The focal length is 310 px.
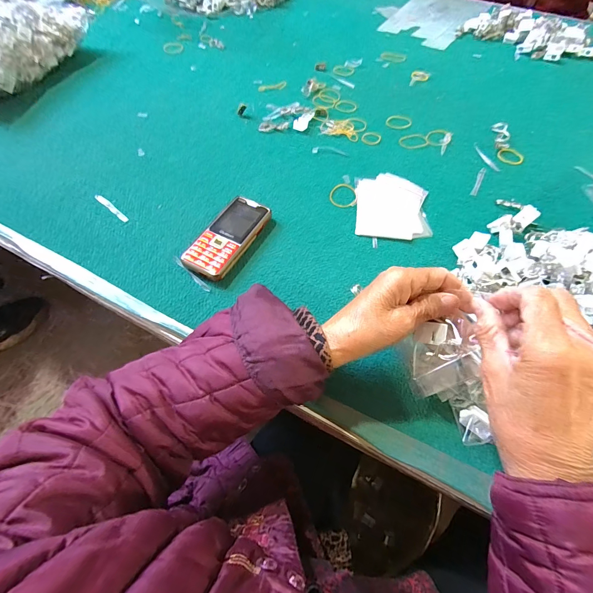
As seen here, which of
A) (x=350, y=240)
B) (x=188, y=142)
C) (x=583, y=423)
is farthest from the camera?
(x=188, y=142)

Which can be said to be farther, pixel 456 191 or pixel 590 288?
pixel 456 191

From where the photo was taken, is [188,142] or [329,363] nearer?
[329,363]

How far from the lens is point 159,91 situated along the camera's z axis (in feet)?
1.923

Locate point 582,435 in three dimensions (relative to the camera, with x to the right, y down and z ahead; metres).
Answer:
(0.174, 0.084, 0.191)

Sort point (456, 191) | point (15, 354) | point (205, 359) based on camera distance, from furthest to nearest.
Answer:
point (15, 354), point (456, 191), point (205, 359)

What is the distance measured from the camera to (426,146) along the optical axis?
0.518m

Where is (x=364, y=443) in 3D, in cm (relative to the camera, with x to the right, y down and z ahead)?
(6.3, 13.7, 29.3)

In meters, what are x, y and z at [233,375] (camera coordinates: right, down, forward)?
(-0.051, 0.064, 0.255)

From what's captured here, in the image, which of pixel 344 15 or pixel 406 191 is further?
pixel 344 15

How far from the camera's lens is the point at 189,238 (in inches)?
16.28

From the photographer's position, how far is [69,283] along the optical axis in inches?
15.01

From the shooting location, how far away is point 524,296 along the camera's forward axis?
0.214m

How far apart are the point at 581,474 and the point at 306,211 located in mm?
372

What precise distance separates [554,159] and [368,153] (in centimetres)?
29.5

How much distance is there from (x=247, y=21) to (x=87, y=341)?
94.9 centimetres

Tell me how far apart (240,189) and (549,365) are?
1.337ft

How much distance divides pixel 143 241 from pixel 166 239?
0.094 ft

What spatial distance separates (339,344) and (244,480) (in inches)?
9.07

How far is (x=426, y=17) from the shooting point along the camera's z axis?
2.552ft

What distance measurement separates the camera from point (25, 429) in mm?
227

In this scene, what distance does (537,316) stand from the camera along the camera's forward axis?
0.201 m

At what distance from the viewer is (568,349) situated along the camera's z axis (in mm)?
185
